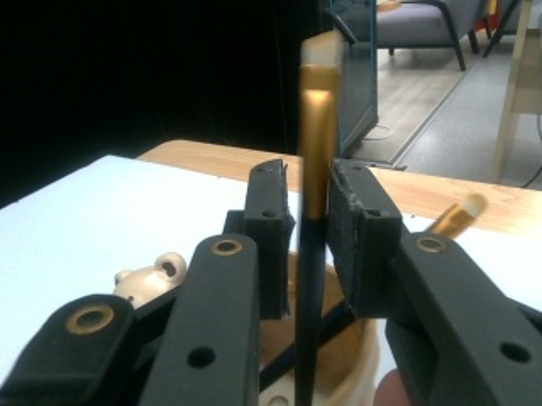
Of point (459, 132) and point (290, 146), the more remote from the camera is point (459, 132).
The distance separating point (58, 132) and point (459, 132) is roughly 6 ft.
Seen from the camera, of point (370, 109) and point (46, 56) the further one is point (370, 109).
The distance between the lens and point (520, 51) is 4 ft.
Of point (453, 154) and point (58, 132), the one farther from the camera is point (453, 154).
